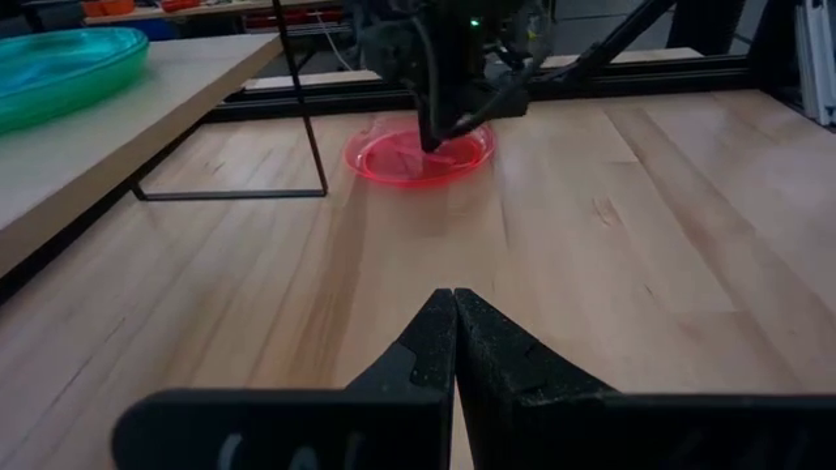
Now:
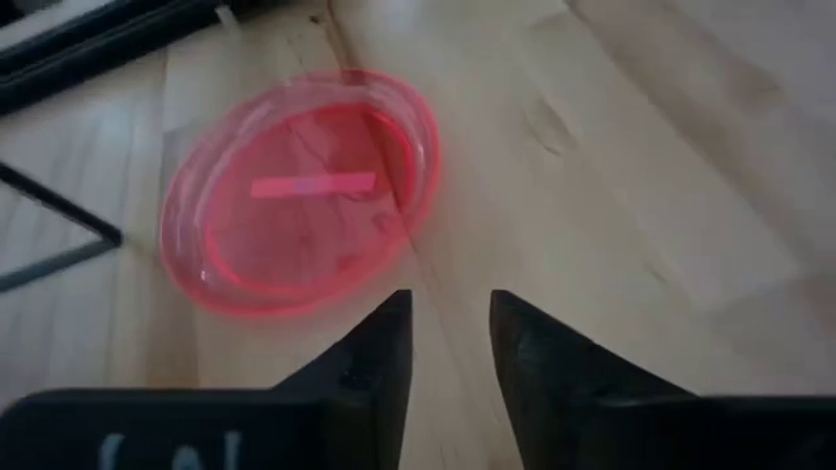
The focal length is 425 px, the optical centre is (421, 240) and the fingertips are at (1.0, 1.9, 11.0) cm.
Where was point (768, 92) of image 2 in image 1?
[750, 231]
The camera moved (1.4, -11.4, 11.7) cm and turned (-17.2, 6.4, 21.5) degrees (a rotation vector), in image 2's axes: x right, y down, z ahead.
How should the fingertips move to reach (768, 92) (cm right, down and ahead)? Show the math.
In image 1: (750, 231)
Lens distortion: small
With the camera's turn undone = (750, 231) rotated by (17.2, -6.4, -21.5) degrees = (657, -10)
Shift in x = 657 − 768 = -111 px
Pixels from centre = 657 − 421 = 236 px
Depth = (focal length × move right − pixels from centre × move ahead) / shift = (425 × 1.4 − 236 × 11.7) / (-111) = (595 − 2761.2) / (-111) = -2166.2 / (-111) = 19.5 cm
Right of the camera ≈ 16.2 cm
Down from the camera ≈ -6.9 cm
Offset = (right, down, depth) − fingertips = (16.2, -6.9, 19.5) − (1.0, 1.9, 11.0) = (15.2, -8.8, 8.5) cm
If I closed now, would that point be between the fingertips? no
